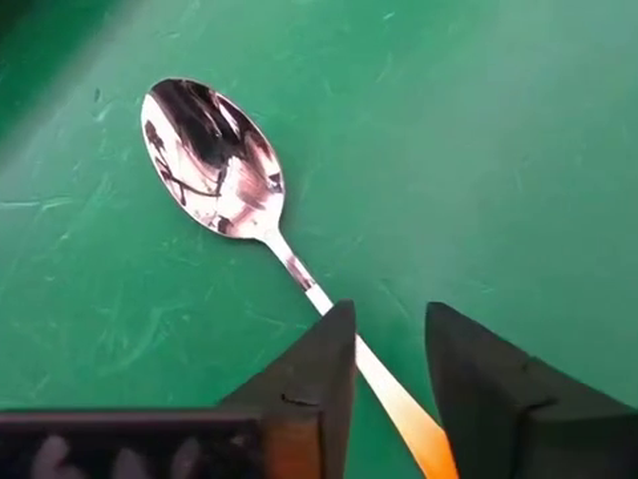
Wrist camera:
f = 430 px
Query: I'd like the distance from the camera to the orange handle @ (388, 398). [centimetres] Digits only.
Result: 12.5
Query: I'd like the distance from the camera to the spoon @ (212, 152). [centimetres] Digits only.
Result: 13.5
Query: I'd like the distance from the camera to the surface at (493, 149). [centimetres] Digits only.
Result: 14.7
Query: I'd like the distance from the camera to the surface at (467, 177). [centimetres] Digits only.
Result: 14.6
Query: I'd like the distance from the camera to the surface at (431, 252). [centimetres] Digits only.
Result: 14.2
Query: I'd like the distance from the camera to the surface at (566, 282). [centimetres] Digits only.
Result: 13.7
